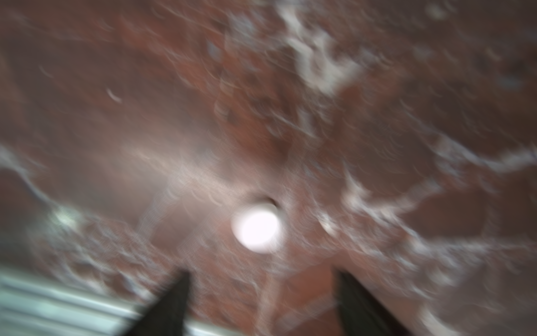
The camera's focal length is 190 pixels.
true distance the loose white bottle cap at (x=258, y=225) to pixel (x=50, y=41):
18.4 centimetres.
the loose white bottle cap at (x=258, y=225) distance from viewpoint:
15.4 centimetres.
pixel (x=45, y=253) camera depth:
17.4 centimetres.
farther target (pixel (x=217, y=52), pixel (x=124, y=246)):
Pixel (x=124, y=246).
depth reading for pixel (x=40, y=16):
11.9 centimetres.
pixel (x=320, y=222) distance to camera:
17.0 centimetres.
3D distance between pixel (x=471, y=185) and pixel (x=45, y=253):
38.4 centimetres.
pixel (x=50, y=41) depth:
12.3 centimetres.
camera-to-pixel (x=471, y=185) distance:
16.1 centimetres.
